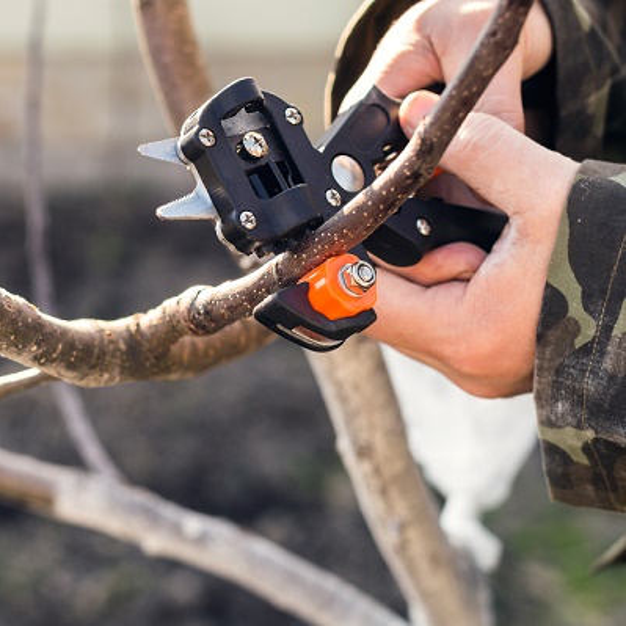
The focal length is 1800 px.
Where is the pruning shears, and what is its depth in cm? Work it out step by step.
Position in the image: (303, 198)
Opposite edges: (184, 126), (488, 248)
Size in pixels = √((488 - 184)² + (248 - 126)²) = 328 px
Physical size ≈ 13.5 cm
Distance from the camera = focal length · physical size / size in pixels = 1800 · 13.5 / 328 = 74.1 cm
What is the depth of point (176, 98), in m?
0.97
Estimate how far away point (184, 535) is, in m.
1.10
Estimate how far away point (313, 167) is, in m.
0.77
